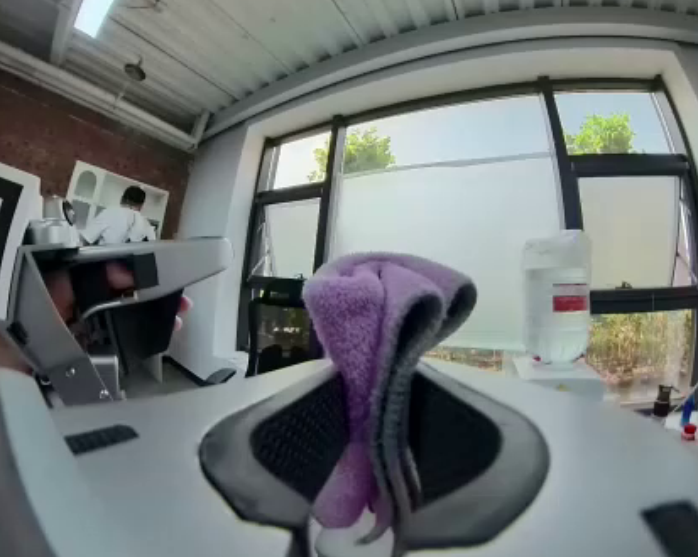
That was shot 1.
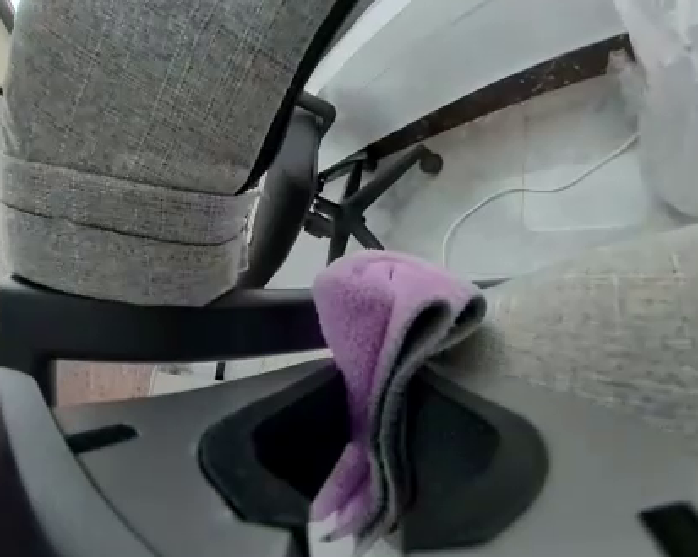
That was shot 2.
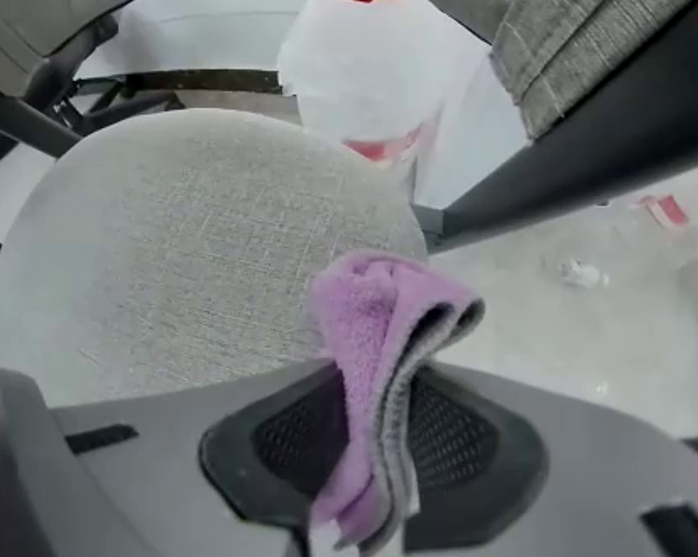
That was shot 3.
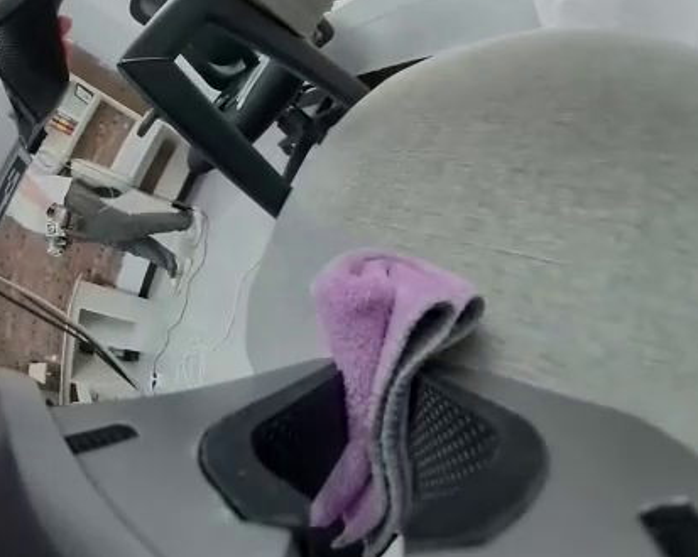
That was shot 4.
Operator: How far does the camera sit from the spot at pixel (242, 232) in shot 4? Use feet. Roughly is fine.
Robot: The depth of the spot at pixel (242, 232) in shot 4 is 4 feet.
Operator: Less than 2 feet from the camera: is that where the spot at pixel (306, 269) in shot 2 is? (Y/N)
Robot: N
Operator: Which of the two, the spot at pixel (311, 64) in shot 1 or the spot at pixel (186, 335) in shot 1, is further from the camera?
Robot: Given the spot at pixel (311, 64) in shot 1 and the spot at pixel (186, 335) in shot 1, the farther one from the lens is the spot at pixel (186, 335) in shot 1.
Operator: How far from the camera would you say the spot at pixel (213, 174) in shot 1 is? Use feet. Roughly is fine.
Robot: The z-distance from the camera to the spot at pixel (213, 174) in shot 1 is 8 feet.
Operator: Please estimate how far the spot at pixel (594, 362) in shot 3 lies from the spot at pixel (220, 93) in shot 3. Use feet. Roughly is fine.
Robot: A straight line from the spot at pixel (594, 362) in shot 3 to the spot at pixel (220, 93) in shot 3 would be 5 feet long.
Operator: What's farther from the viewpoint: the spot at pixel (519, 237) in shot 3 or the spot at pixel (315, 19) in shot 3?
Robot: Of the spot at pixel (519, 237) in shot 3 and the spot at pixel (315, 19) in shot 3, the more remote from the camera is the spot at pixel (519, 237) in shot 3.
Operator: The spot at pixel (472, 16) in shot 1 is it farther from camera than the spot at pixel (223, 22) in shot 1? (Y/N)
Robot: N
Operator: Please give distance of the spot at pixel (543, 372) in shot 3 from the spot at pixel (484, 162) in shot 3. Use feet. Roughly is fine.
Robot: A straight line from the spot at pixel (543, 372) in shot 3 to the spot at pixel (484, 162) in shot 3 would be 2 feet long.
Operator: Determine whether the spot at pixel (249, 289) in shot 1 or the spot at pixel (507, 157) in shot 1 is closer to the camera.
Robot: In the depth comparison of the spot at pixel (249, 289) in shot 1 and the spot at pixel (507, 157) in shot 1, the closer one is the spot at pixel (507, 157) in shot 1.
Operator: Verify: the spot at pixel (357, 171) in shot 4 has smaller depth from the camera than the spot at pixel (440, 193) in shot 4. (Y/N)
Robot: N
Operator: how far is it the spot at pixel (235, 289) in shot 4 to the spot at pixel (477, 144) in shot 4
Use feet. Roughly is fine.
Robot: Between the spot at pixel (235, 289) in shot 4 and the spot at pixel (477, 144) in shot 4, the distance is 4 feet.
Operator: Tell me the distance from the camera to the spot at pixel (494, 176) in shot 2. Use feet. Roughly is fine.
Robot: The spot at pixel (494, 176) in shot 2 sits 2 feet from the camera.
